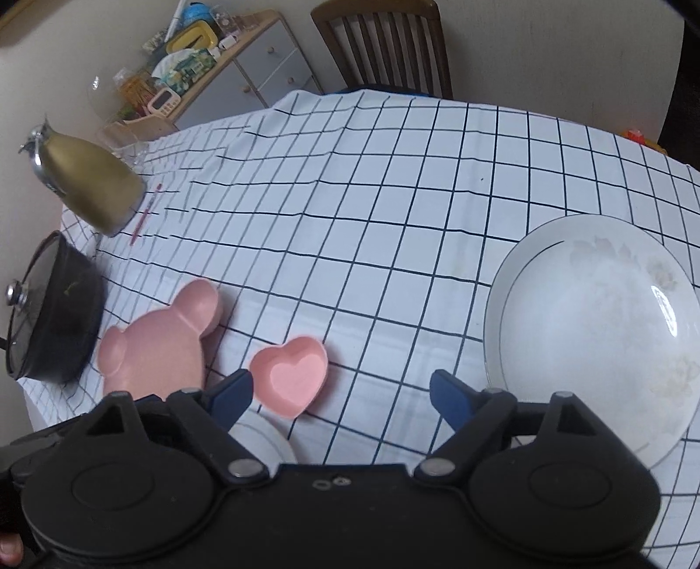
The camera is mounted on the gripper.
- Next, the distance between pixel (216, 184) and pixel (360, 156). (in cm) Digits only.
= 22.2
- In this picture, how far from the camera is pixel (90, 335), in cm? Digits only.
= 40.8
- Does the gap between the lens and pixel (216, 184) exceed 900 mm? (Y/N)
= N.
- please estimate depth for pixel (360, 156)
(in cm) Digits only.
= 36.1
